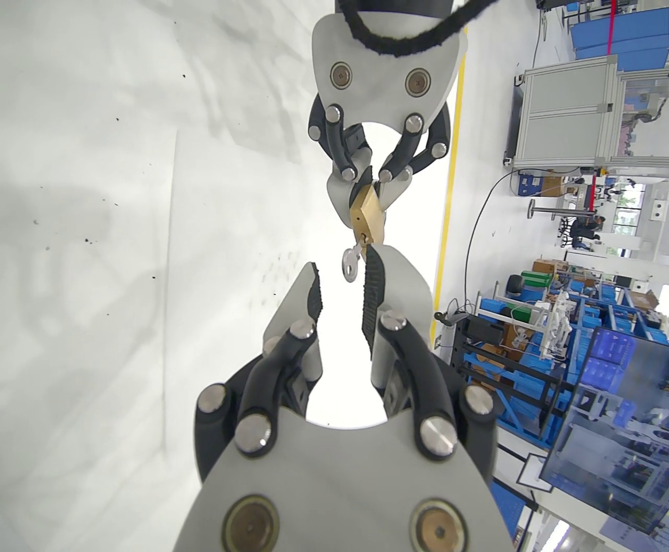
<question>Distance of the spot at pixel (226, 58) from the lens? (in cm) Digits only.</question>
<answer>18.8</answer>
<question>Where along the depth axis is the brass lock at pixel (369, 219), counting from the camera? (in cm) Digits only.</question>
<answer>16.3</answer>
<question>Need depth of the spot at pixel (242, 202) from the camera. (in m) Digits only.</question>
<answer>0.219</answer>
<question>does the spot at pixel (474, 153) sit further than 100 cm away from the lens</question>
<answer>yes</answer>
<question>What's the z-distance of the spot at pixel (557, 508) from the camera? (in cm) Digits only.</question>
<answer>209.4</answer>
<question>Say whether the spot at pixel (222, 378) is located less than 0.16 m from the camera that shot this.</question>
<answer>no</answer>
